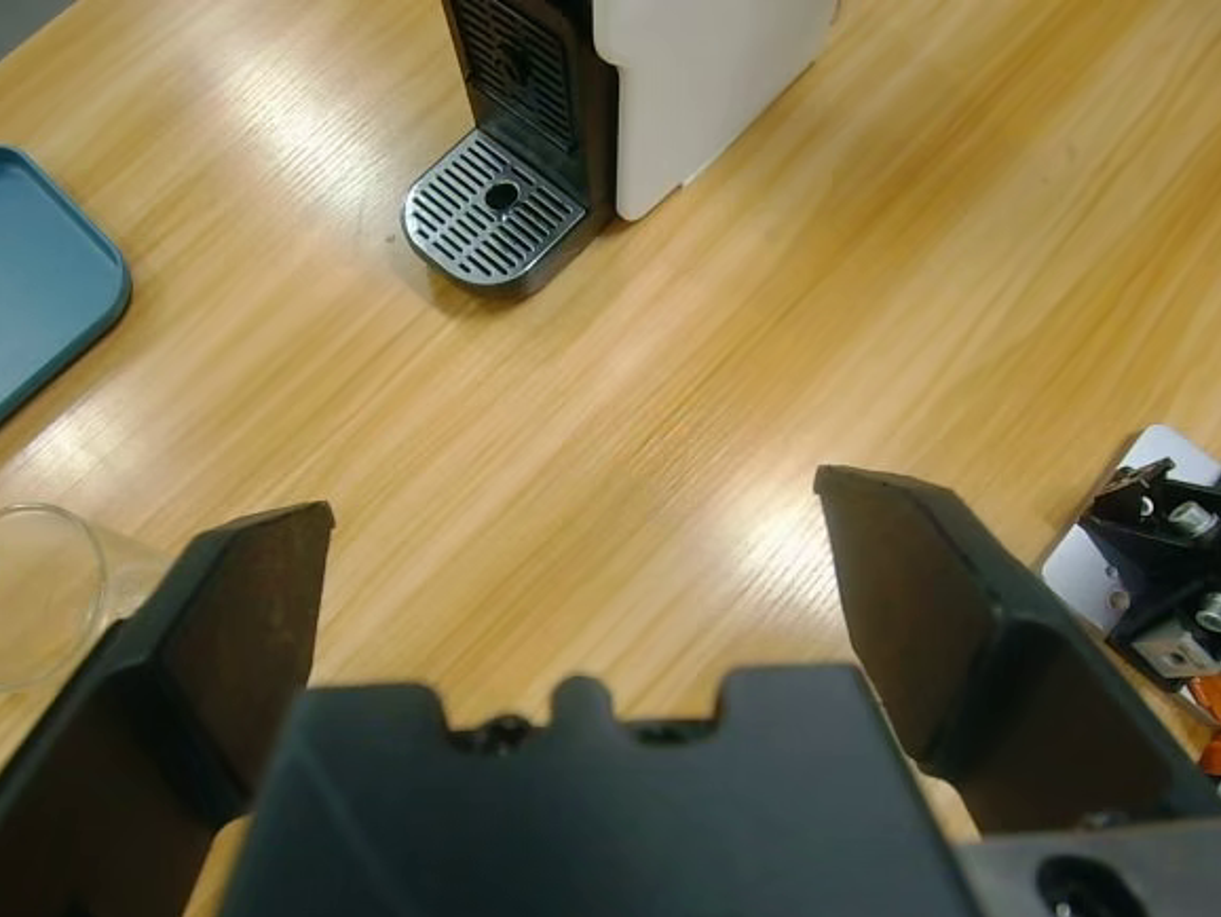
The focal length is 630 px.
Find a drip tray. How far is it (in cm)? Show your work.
Pixel: (484, 216)
Edge pixels: (425, 173), (554, 269)
Size in pixels = √((554 - 425)² + (269 - 173)²) = 161 px
Real size ≈ 8.7 cm
Distance from the camera = focal length · real size / size in pixels = 630 · 8.7 / 161 = 34.0 cm
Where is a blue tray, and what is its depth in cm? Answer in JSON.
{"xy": [5, 284], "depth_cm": 35.2}
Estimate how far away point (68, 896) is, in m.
0.062
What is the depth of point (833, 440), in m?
0.320
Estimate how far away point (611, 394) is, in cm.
33.0
